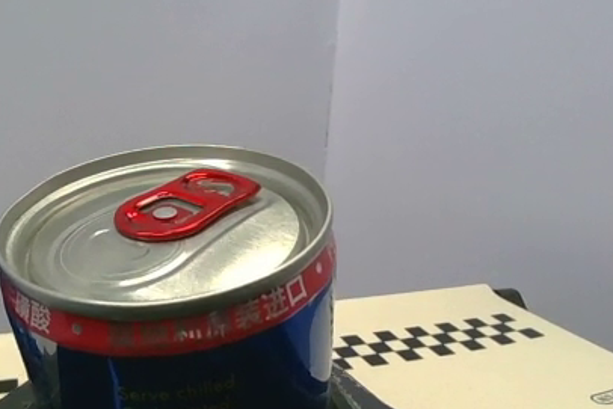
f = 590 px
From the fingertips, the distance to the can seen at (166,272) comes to 2.5 in.
